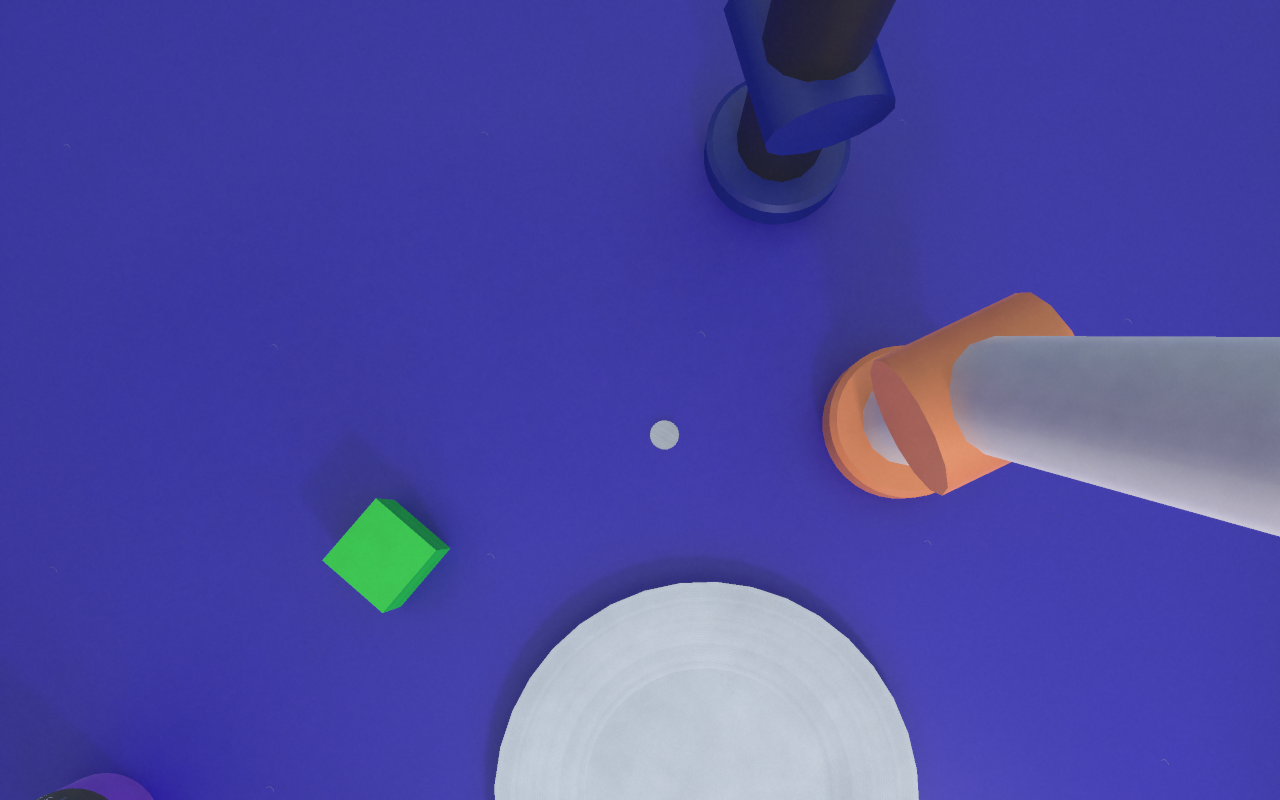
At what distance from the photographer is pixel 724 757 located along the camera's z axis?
2.256ft

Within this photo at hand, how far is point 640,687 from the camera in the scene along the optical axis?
2.272ft

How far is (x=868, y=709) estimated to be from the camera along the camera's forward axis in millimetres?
680

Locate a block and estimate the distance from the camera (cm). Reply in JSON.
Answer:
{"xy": [386, 554], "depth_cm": 65.7}

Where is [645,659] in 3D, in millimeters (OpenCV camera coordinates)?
(4, 169, 690)

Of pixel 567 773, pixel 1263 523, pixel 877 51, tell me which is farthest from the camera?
pixel 567 773

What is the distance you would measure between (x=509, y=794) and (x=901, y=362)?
374 millimetres

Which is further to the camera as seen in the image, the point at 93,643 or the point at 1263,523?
the point at 93,643

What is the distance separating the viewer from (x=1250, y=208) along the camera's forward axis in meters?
0.732

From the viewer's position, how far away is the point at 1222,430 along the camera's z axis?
295mm

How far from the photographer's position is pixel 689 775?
68.6 centimetres

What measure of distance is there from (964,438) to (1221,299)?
1.127 ft

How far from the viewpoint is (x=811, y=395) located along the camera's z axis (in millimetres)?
718

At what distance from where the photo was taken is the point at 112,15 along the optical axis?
2.459ft

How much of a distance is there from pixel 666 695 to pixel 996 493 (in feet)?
0.843

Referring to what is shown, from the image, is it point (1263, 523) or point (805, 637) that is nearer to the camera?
point (1263, 523)

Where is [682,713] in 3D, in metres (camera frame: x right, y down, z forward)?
(0.028, 0.204, 0.691)

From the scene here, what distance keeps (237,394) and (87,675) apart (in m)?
0.207
